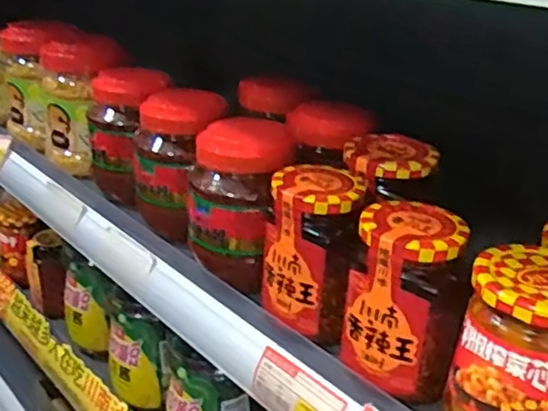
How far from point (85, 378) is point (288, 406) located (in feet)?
1.251

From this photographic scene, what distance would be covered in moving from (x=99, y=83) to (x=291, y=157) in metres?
0.227

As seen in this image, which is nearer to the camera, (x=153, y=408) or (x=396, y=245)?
(x=396, y=245)

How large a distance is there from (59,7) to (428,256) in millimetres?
503

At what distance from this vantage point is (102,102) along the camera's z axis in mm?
591

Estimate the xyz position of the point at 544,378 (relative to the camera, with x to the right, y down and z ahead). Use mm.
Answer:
(126, 80, 306)

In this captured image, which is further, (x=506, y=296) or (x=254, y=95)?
(x=254, y=95)

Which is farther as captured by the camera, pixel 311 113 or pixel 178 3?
pixel 178 3

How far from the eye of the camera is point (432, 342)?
0.359 meters

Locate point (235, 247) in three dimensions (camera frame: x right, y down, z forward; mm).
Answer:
(-28, 30, 470)

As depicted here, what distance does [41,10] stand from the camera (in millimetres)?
675

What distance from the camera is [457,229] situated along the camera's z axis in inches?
14.10

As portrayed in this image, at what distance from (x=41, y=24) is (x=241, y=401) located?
16.58 inches

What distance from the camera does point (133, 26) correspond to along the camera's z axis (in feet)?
2.259

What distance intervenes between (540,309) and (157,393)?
45.7 cm

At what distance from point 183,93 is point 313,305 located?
0.761ft

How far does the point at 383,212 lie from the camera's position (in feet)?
1.225

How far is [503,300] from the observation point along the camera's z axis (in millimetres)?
302

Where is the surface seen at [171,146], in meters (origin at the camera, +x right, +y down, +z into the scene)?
(-0.085, -0.049, 0.536)

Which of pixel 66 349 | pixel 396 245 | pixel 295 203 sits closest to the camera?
pixel 396 245

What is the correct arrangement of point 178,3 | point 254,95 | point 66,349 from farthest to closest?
point 66,349, point 178,3, point 254,95

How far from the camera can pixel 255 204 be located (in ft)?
1.510

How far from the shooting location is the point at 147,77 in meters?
0.607
